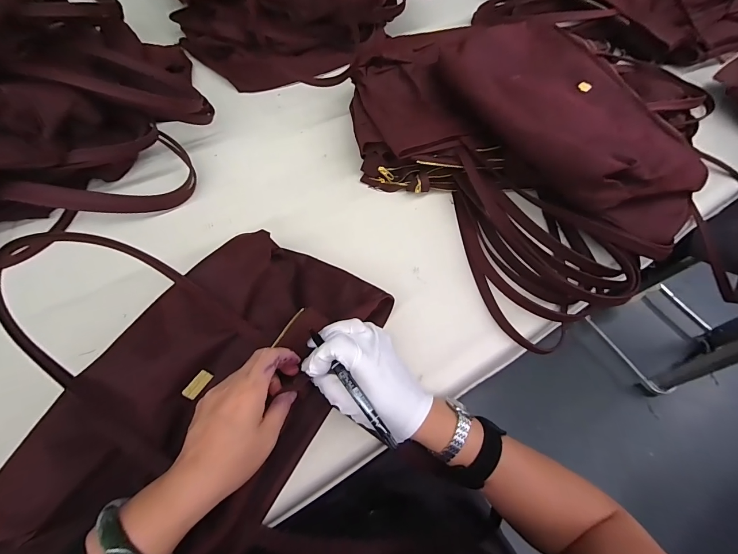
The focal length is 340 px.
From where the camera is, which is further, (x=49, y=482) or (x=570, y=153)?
(x=570, y=153)

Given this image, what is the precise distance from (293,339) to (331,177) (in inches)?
11.47

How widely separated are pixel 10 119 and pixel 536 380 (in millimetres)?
1409

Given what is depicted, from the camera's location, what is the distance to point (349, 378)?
31.3cm

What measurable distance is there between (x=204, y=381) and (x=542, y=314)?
38.7cm

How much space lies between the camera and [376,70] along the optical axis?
53.6cm

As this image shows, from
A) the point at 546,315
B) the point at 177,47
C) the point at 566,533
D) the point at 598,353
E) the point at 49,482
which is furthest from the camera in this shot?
the point at 598,353

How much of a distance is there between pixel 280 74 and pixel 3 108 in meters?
0.365

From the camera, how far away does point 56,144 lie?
0.413 m

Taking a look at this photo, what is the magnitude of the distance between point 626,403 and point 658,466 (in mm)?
190

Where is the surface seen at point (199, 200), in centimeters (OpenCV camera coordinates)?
(-25.7, -11.5, 50.7)

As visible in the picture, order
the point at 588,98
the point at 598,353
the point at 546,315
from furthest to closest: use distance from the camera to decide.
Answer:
1. the point at 598,353
2. the point at 588,98
3. the point at 546,315

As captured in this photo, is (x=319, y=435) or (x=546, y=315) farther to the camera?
(x=546, y=315)

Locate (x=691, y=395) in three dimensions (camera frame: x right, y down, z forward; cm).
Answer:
(101.9, 37.3, 105.9)

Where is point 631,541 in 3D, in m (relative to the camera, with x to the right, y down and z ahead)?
(0.234, 0.236, 0.299)

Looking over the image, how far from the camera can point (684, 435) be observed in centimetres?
102.9

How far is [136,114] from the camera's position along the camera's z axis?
465 millimetres

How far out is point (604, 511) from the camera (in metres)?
0.315

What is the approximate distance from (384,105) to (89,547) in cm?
56.7

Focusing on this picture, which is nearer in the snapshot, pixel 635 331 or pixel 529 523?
pixel 529 523

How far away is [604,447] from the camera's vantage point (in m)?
1.089

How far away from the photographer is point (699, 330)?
1125 mm

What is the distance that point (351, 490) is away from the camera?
508 mm
